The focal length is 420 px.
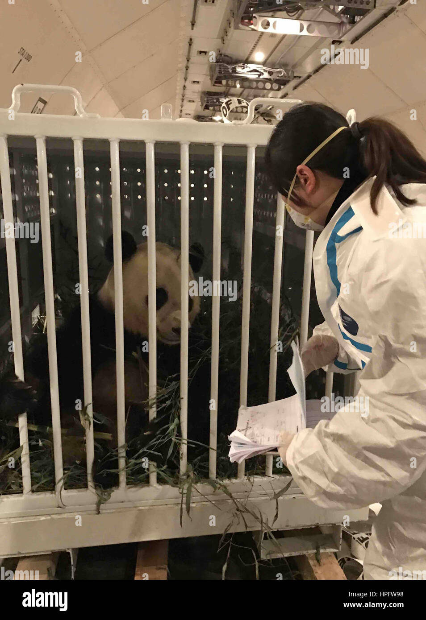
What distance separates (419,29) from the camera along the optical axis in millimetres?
2137

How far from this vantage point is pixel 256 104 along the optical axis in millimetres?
1157

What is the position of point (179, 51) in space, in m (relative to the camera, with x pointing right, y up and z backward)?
(-0.23, 1.79, -2.91)

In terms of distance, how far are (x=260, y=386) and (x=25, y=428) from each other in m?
0.71

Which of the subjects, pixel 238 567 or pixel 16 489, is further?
pixel 238 567

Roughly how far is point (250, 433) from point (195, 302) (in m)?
0.50

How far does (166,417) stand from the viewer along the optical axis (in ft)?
4.17

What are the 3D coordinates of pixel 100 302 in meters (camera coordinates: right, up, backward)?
(-0.33, 0.02, -1.24)

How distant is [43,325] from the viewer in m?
1.27

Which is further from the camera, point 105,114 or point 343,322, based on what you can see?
point 105,114

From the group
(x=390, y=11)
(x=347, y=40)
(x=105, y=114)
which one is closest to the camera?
(x=390, y=11)

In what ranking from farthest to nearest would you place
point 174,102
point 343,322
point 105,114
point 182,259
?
point 174,102, point 105,114, point 182,259, point 343,322

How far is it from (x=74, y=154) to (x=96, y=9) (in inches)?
51.8

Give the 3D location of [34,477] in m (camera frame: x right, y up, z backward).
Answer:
(-0.53, -0.50, -1.25)

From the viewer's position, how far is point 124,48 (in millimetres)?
2492

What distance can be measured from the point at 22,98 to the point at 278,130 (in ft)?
5.18

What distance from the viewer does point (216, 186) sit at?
114cm

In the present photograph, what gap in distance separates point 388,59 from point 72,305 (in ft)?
7.78

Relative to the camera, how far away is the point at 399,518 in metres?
0.82

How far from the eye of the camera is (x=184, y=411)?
124 centimetres

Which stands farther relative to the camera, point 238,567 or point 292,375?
point 238,567

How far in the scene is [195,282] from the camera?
4.13 feet
